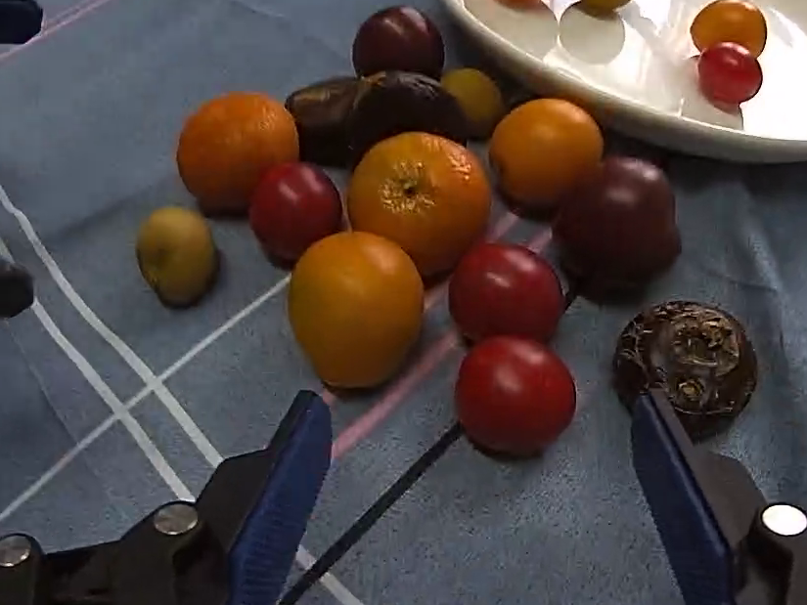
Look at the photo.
> Does the red cherry tomato at pixel (515, 383) span more than 6cm in width? Format: JSON
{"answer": false}
> To land on the red cherry tomato at pixel (515, 383), should the orange at pixel (422, 194) move up or down on screen? Format: JSON
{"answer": "down"}
